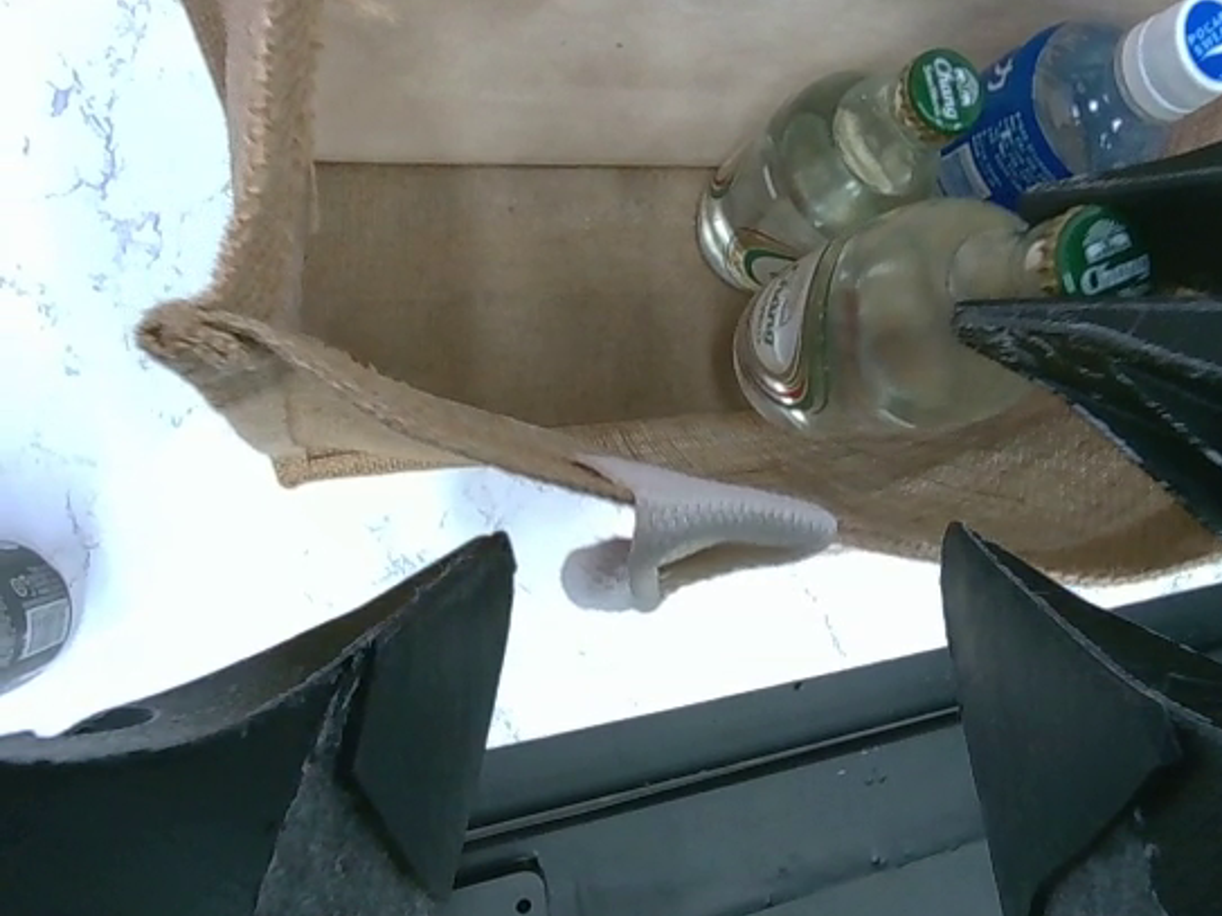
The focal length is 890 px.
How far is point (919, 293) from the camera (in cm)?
22.7
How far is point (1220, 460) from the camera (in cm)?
17.6
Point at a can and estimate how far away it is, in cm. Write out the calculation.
Location: (37, 620)
Opposite edges: (37, 554), (37, 671)
Span in the image = 671 − 554 = 117 px
Real span ≈ 4.1 cm
Distance from the camera = focal length × real span ÷ span in the image = 890 × 4.1 ÷ 117 = 31.2 cm
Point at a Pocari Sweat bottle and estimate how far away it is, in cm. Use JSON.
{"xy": [1083, 102], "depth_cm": 28.2}
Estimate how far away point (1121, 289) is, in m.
0.187
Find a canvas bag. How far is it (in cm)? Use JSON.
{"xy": [482, 97], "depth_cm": 33.5}
